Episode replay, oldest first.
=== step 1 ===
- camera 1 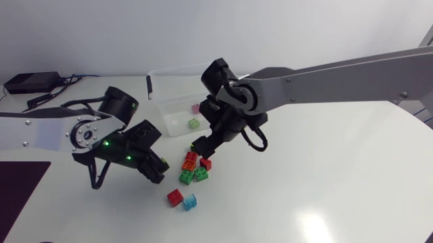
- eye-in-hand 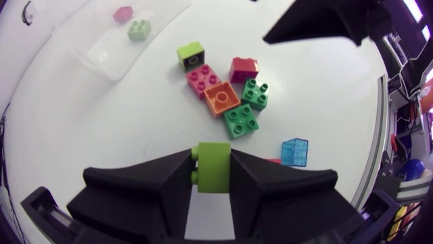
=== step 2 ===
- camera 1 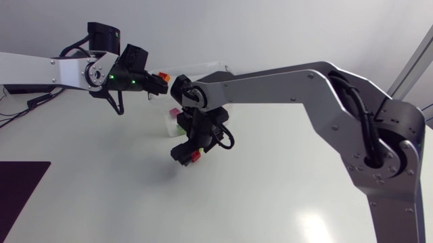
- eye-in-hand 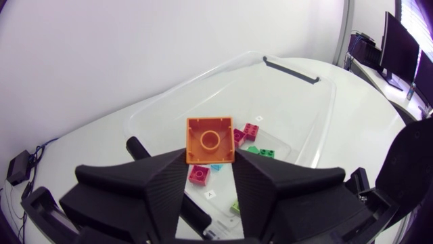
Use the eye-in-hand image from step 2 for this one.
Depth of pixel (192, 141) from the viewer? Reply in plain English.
The estimated depth of pixel (192, 141) from the camera is 10.0 cm.
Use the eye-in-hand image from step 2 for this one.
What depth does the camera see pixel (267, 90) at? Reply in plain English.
From the lens, pixel (267, 90) is about 31.2 cm away.
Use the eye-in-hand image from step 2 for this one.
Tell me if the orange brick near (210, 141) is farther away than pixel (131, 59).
no
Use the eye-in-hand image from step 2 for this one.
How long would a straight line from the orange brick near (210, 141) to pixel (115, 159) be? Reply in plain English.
The actual distance between the orange brick near (210, 141) and pixel (115, 159) is close to 33.5 cm.
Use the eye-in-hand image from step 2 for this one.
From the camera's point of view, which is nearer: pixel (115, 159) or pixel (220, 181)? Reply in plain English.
Between pixel (115, 159) and pixel (220, 181), the one that comes first in depth is pixel (220, 181).
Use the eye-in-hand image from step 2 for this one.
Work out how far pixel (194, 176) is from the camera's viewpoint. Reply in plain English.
The distance from the camera to pixel (194, 176) is 26.8 cm.
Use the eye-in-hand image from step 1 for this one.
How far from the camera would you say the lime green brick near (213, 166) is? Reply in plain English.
Looking through the camera, the lime green brick near (213, 166) is about 8.7 cm away.
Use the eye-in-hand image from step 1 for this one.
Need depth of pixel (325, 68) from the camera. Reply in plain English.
Looking through the camera, pixel (325, 68) is about 22.5 cm away.
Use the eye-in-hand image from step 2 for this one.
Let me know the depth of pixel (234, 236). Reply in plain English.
Measured from the camera, pixel (234, 236) is 18.9 cm away.
